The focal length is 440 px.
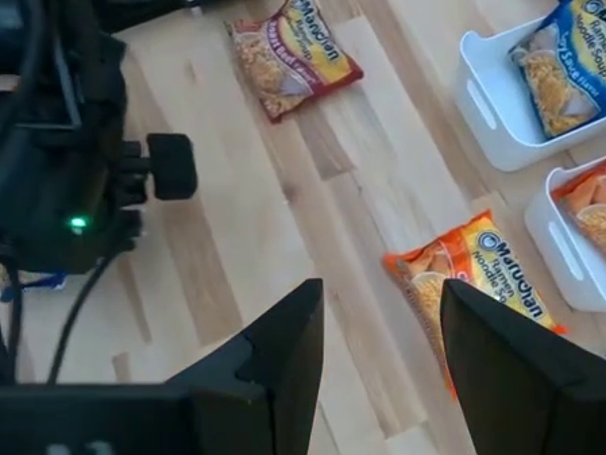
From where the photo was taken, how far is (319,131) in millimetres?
497

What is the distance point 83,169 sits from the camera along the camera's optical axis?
0.264 m

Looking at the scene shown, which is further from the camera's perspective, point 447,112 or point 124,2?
point 124,2

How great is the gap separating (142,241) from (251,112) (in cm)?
18.8

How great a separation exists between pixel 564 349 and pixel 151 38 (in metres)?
0.598

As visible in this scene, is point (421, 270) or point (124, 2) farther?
point (124, 2)

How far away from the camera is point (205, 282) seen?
1.519 feet

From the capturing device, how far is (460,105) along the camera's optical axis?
0.470 m

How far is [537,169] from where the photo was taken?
0.454m

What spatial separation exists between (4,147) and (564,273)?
44.0cm

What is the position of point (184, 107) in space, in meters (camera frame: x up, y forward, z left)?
(0.141, 0.525, 0.137)

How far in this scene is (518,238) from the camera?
436 mm

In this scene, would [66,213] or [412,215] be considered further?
[412,215]

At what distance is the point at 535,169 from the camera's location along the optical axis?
17.89 inches

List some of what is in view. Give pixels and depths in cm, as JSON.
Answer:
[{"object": "orange-red packet", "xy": [487, 258], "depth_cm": 39.8}]

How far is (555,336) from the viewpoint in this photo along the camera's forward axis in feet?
0.230

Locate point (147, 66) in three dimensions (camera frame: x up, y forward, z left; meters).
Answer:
(0.195, 0.545, 0.186)

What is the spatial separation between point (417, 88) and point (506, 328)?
1.545 feet
